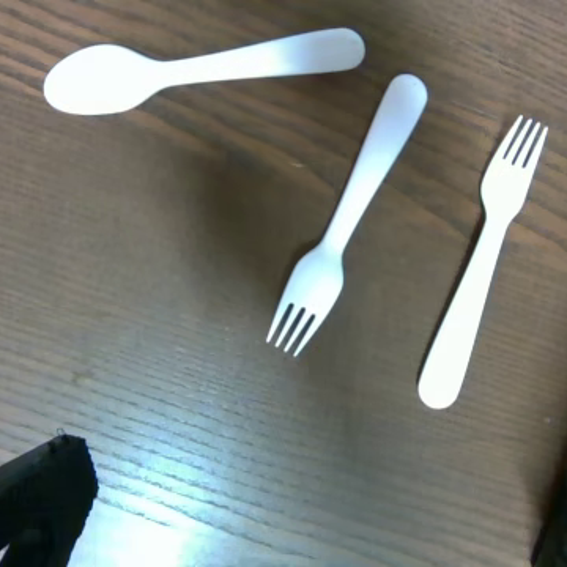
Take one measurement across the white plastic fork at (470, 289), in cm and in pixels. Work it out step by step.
True span ≈ 16.8 cm
Opposite edges: (432, 406), (527, 121)
Span in the image = √((527 - 432)² + (406 - 121)²) = 300 px
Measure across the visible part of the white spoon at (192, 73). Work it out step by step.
True span ≈ 15.7 cm
Opposite edges: (45, 83), (359, 62)
Span in the image = √((359 - 45)² + (83 - 62)²) = 315 px
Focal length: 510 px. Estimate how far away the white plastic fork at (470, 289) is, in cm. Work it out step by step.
Depth = focal length × true span / span in the image = 510 × 16.8 / 300 = 28.6 cm
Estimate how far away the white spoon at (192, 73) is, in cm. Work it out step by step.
Depth = focal length × true span / span in the image = 510 × 15.7 / 315 = 25.4 cm
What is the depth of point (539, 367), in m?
0.284
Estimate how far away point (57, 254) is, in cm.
24.3
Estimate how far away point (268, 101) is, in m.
0.263
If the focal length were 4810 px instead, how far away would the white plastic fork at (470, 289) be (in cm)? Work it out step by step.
Depth = focal length × true span / span in the image = 4810 × 16.8 / 300 = 269.4 cm
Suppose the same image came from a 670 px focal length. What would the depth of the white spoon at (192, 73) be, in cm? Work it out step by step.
Depth = focal length × true span / span in the image = 670 × 15.7 / 315 = 33.4 cm
